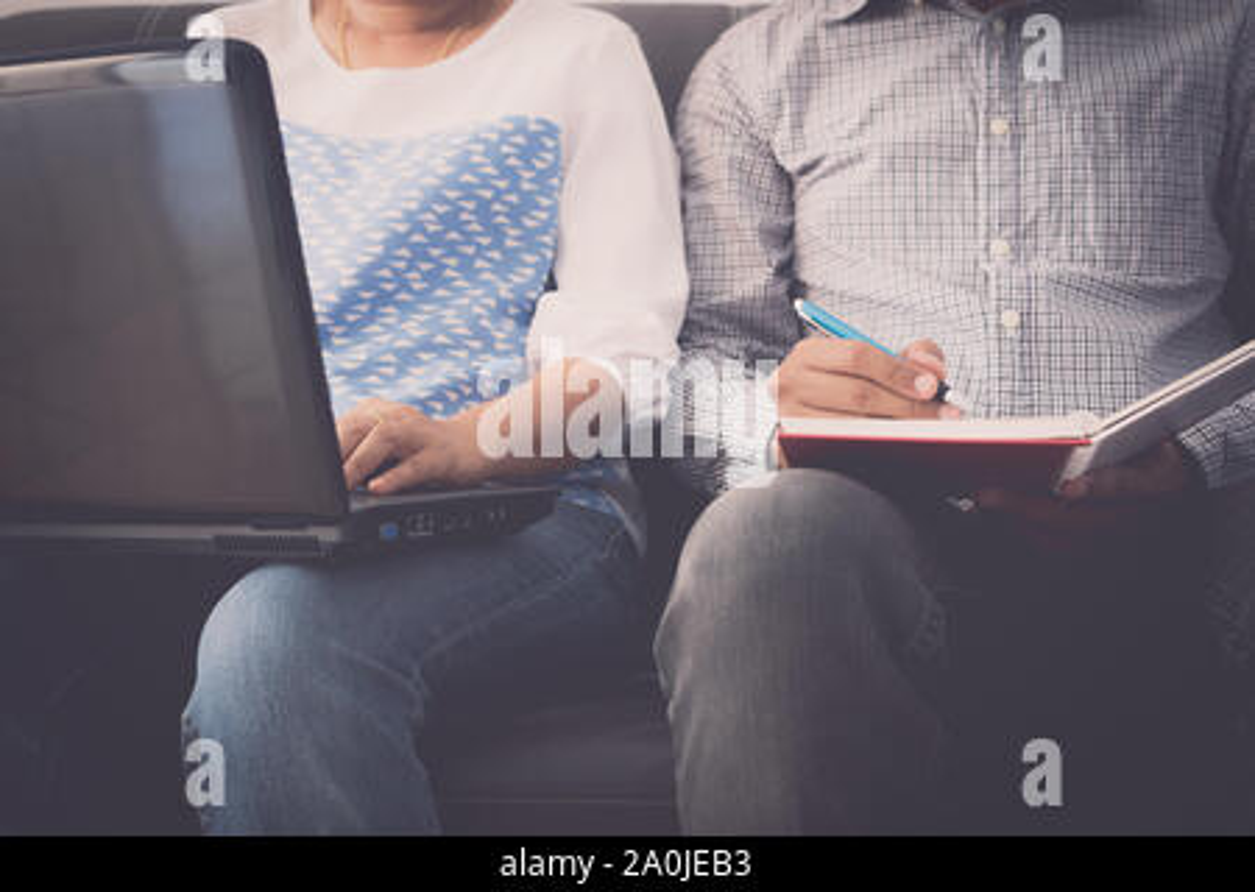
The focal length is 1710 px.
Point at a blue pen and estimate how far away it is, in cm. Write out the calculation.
Location: (852, 333)
Edge pixels: (793, 302), (969, 408)
Size in pixels = √((969 - 793)² + (408 - 302)²) = 205 px
True size ≈ 13.9 cm
Distance from the camera = focal length · true size / size in pixels = 1710 · 13.9 / 205 = 115.9 cm
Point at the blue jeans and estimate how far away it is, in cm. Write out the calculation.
Location: (397, 670)
Edge pixels: (202, 809), (631, 553)
Size in pixels = √((631 - 202)² + (809 - 553)²) = 500 px
True size ≈ 32.1 cm
Distance from the camera = focal length · true size / size in pixels = 1710 · 32.1 / 500 = 109.8 cm
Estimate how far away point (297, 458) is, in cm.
99.2
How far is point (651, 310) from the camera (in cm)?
130.8
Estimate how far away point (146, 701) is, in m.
1.238
